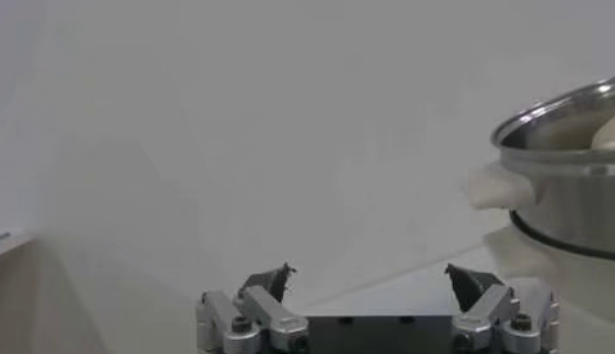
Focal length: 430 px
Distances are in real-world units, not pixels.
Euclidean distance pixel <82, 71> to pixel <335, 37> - 34.7 cm
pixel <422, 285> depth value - 61.6 cm
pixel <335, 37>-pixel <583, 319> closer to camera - Pixel <583, 319>
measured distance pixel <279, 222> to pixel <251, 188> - 6.6 cm
